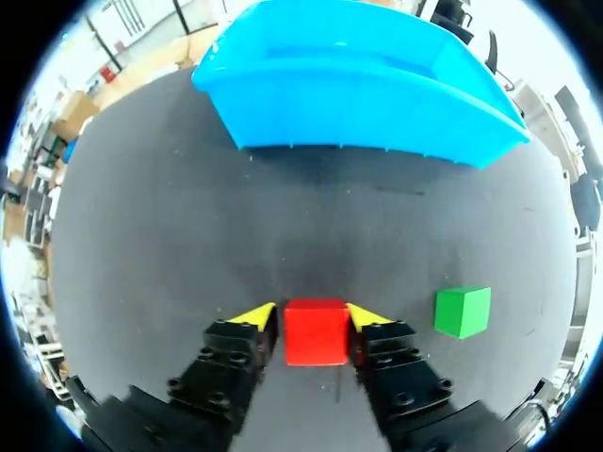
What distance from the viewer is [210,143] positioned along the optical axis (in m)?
0.129

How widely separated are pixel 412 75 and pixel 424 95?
0.016 metres

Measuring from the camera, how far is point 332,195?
123 millimetres

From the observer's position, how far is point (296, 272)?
0.114m

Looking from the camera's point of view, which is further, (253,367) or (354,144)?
(354,144)

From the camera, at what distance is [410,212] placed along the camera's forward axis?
0.404ft

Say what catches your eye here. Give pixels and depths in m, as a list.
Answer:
- blue box (357,104): 0.086 m
- red cube (317,330): 0.083 m
- green cube (463,312): 0.084 m

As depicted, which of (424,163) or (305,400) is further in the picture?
(424,163)

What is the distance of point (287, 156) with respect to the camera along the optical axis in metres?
0.128

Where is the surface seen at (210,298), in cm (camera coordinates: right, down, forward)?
(-6.3, 4.3, 10.9)

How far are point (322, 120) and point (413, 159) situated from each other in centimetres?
7.8

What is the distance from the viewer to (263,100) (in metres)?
0.084

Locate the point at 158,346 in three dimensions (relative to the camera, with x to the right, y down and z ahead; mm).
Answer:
(-114, 87, 98)

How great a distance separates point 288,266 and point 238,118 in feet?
0.303

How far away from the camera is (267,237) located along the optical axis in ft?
0.384

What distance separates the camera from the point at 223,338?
6.7 cm

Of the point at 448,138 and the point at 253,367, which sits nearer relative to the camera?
the point at 253,367

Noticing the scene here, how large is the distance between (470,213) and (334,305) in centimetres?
13.7
